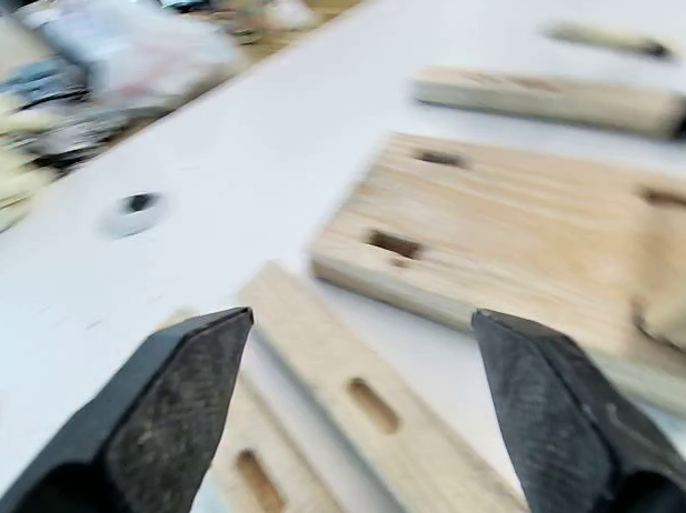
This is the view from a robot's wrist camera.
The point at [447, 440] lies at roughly 12.8 cm from the camera.
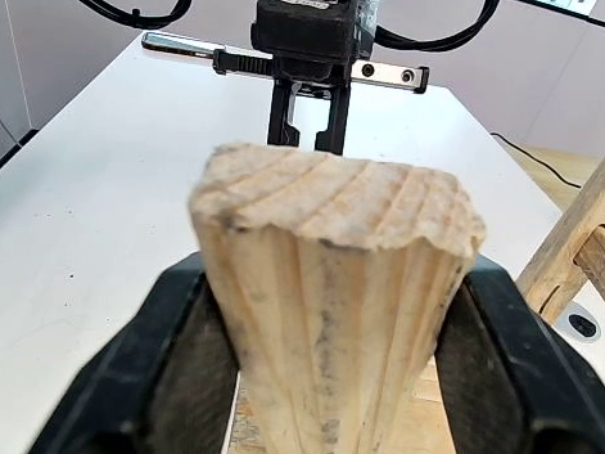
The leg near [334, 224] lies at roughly 6.2 cm from the camera.
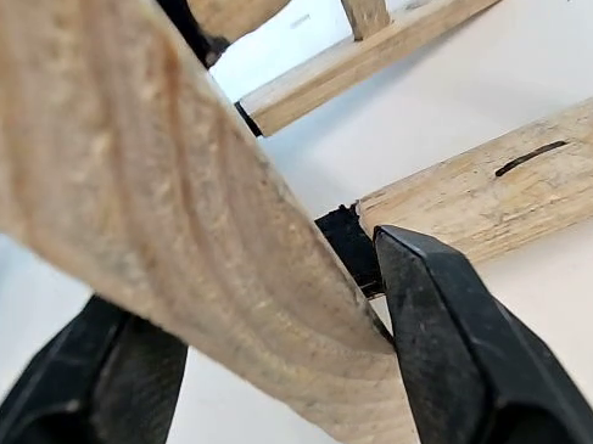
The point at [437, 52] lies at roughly 25.0 cm from the camera.
